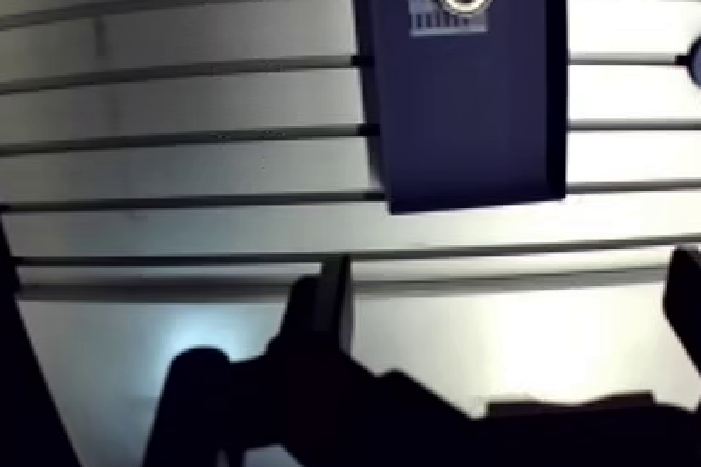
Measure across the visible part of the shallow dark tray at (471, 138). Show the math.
True size ≈ 14.0 cm
Opposite edges: (358, 57), (566, 47)
Size in the image = √((566 − 358)² + (57 − 47)²) = 208 px
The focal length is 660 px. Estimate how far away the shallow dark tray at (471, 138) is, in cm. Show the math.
Distance from the camera = focal length × true size ÷ size in the image = 660 × 14.0 ÷ 208 = 44.4 cm
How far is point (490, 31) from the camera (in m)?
0.423
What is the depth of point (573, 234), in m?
0.496
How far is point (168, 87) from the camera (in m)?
0.435
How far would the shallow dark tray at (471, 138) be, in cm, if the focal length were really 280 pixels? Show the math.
Distance from the camera = focal length × true size ÷ size in the image = 280 × 14.0 ÷ 208 = 18.8 cm
